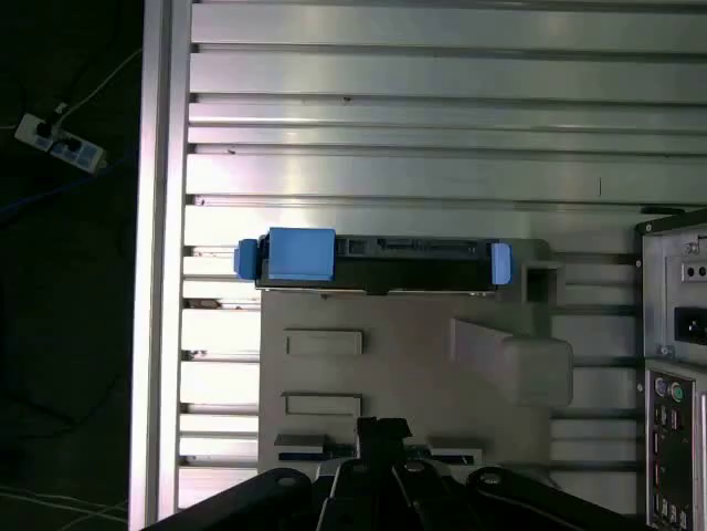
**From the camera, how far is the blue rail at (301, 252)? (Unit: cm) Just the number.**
17.5

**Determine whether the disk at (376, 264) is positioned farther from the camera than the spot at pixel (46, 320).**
no

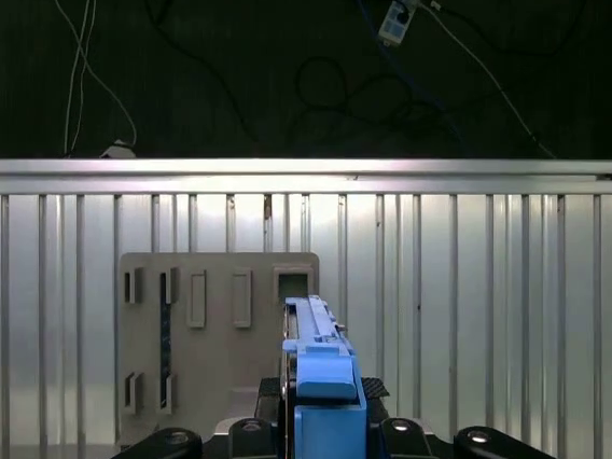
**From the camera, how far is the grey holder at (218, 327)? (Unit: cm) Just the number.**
43.9

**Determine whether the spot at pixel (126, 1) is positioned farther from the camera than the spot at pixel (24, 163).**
yes

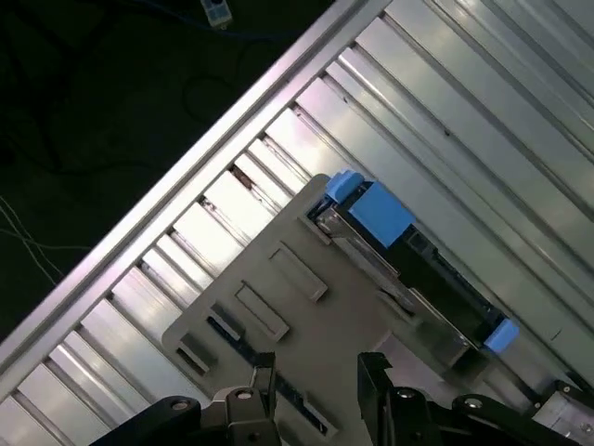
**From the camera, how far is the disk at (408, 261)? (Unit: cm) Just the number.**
17.7

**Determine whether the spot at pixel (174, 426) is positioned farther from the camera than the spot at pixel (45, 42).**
no

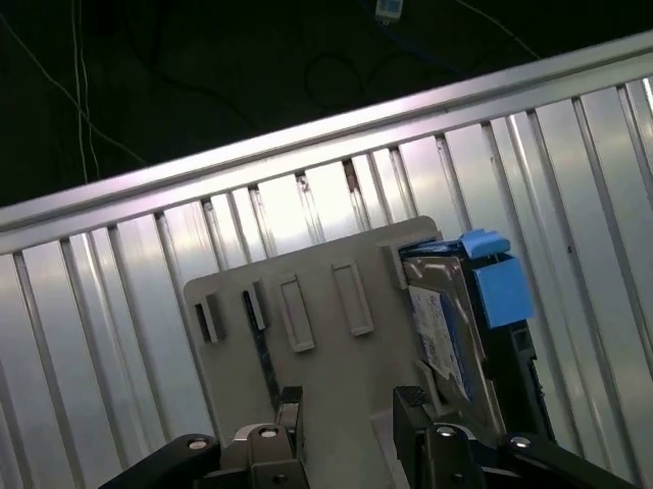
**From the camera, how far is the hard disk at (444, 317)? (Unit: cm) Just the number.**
21.8

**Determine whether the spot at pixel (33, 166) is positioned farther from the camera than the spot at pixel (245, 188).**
yes

